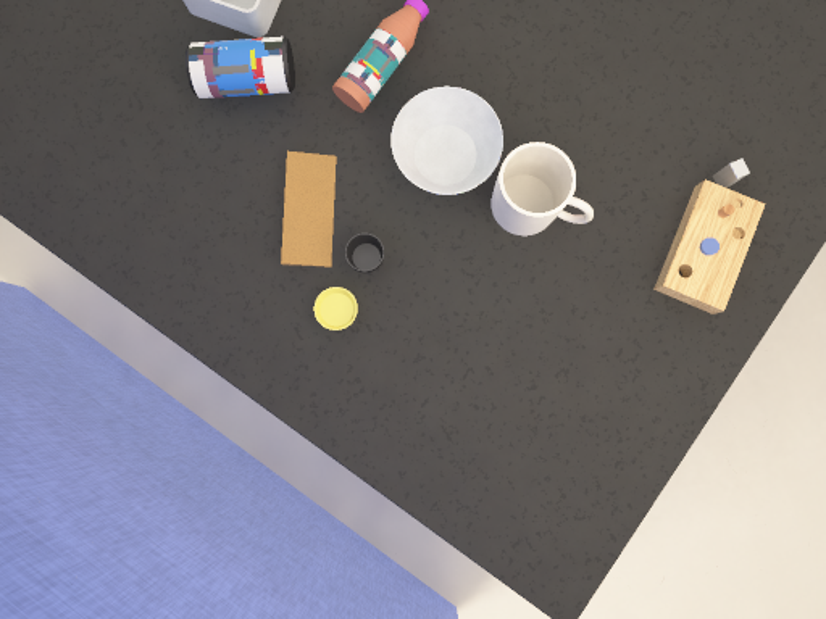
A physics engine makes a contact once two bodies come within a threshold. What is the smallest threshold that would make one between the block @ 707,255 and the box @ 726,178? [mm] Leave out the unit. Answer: 8
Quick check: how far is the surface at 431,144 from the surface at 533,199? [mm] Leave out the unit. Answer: 146
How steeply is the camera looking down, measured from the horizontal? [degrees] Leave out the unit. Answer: 83
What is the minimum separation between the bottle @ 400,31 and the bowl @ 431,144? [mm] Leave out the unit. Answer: 51
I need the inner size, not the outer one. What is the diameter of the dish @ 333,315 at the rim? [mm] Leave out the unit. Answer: 50
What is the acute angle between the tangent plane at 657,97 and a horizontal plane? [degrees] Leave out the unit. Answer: 0
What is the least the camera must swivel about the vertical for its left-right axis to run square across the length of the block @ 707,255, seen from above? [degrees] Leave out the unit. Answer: 27
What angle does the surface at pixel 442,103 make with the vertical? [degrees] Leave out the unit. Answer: 27
